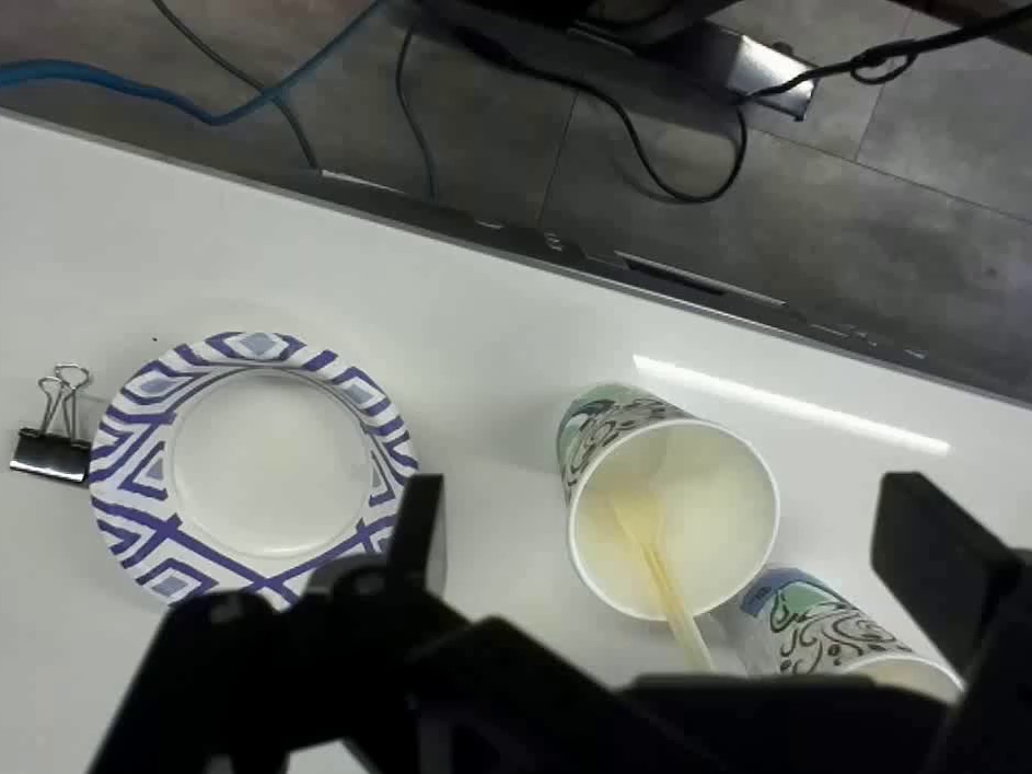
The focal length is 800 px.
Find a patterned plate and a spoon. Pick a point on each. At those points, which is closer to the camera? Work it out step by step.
Patterned plate: at (269, 464), depth ≈ 41.1 cm
Spoon: at (665, 580), depth ≈ 34.7 cm
Compare the depths: 34.7 < 41.1
Closer: spoon
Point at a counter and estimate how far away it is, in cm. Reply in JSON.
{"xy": [487, 327], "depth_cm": 40.6}
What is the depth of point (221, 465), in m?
0.408
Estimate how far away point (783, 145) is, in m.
1.226
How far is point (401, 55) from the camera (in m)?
1.130
